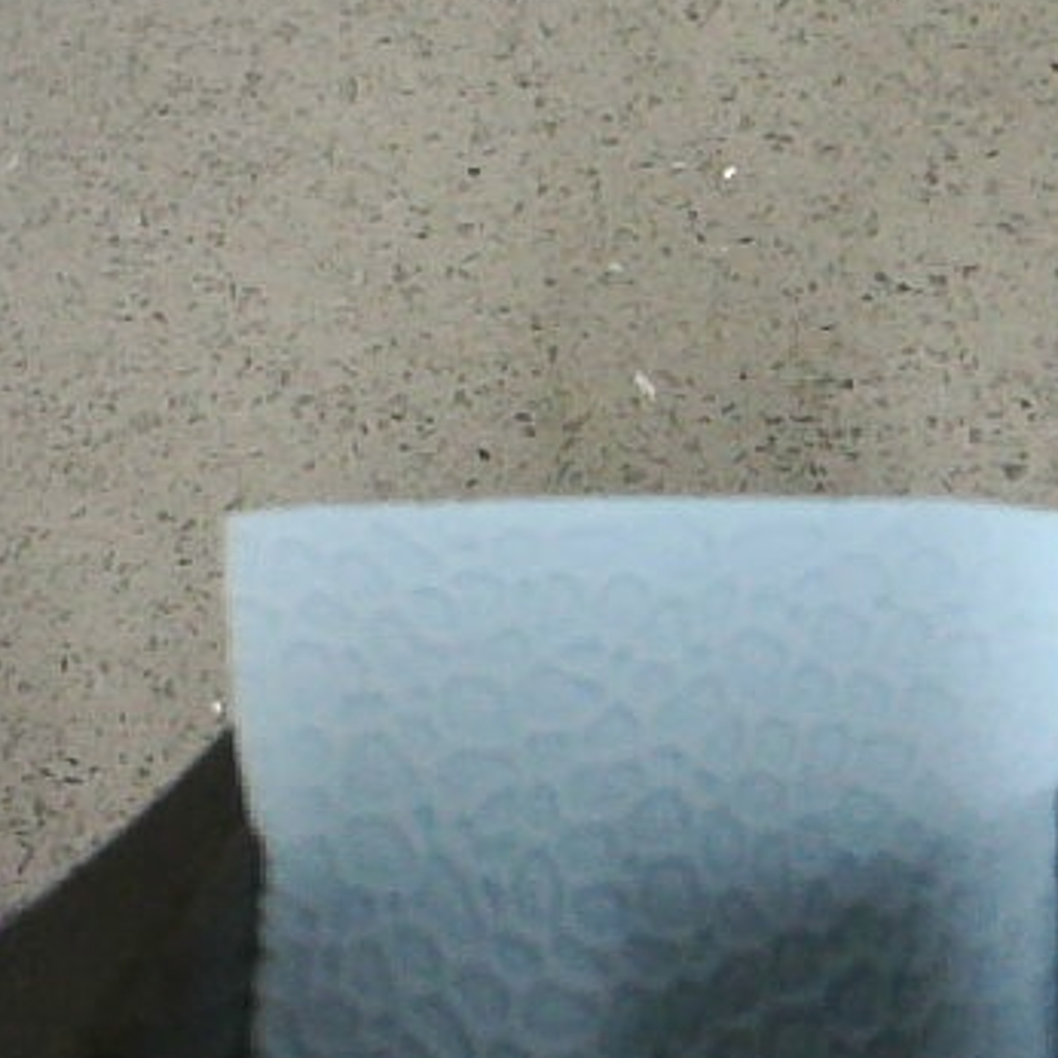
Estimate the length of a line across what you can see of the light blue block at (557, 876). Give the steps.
Real size ≈ 5.0 cm
Edges: (270, 876), (1056, 876)
Size in pixels = 1056 - 270 = 786 px
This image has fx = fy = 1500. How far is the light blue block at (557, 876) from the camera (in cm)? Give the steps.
Distance = focal length · real size / size in pixels = 1500 · 5.0 / 786 = 9.5 cm
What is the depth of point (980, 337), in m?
0.254
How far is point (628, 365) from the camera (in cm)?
27.0
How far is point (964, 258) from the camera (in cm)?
25.9
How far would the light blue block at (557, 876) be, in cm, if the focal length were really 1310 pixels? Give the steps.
Distance = focal length · real size / size in pixels = 1310 · 5.0 / 786 = 8.3 cm
